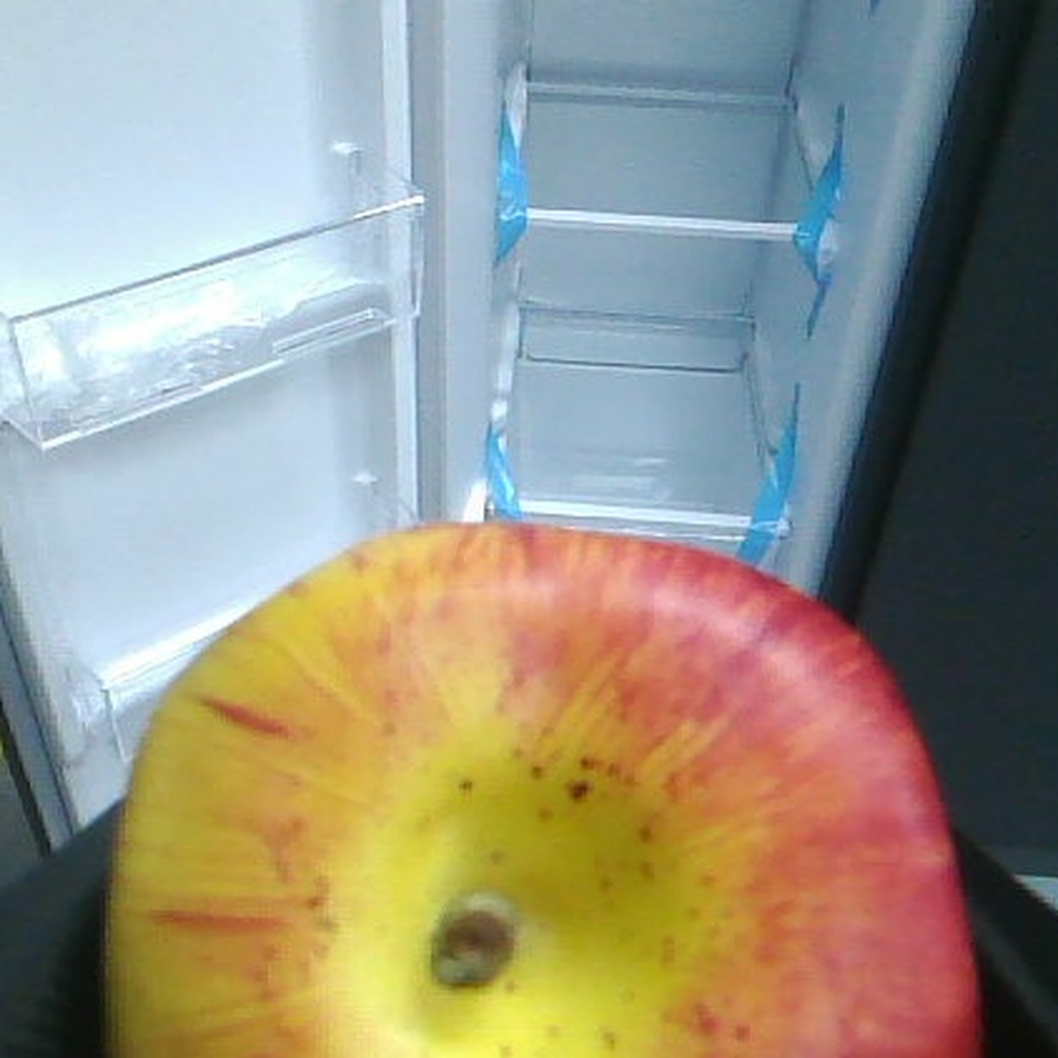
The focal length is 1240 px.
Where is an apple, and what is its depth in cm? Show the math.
Position in the image: (537, 876)
Endpoints: (114, 863), (953, 863)
Span in the image = 953 − 114 = 839 px
Actual span ≈ 6.1 cm
Depth = focal length × actual span ÷ span in the image = 1240 × 6.1 ÷ 839 = 9.0 cm
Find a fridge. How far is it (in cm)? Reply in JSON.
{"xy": [229, 289], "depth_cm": 73.9}
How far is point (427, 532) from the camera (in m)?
0.10
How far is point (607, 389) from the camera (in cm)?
148.6
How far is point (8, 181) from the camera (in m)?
0.68
